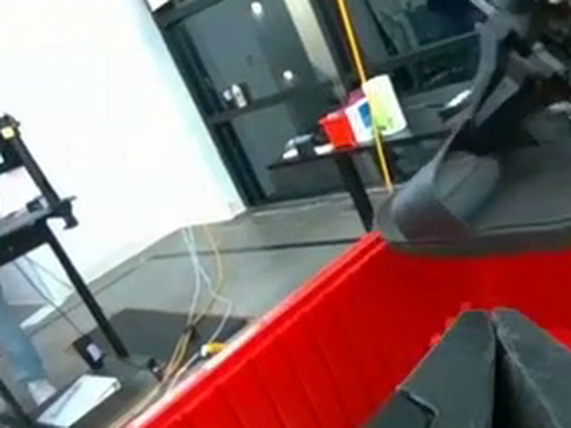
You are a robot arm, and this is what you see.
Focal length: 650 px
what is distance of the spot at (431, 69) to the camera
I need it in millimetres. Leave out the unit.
4401
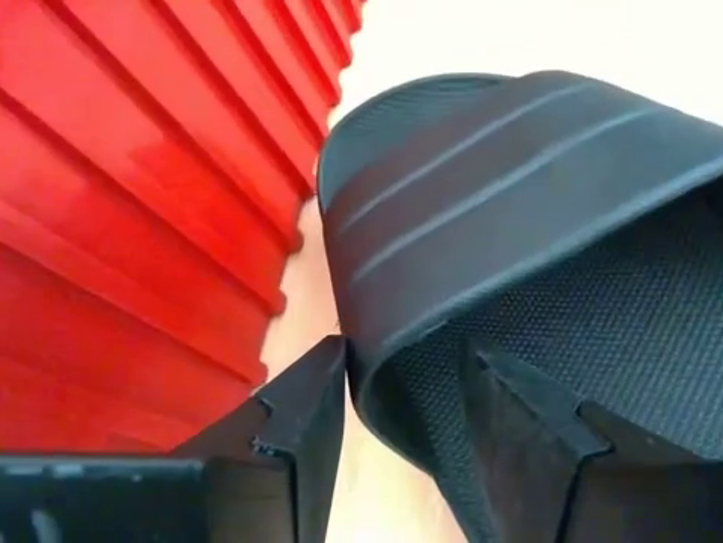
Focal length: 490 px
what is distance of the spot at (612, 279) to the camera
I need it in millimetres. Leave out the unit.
132
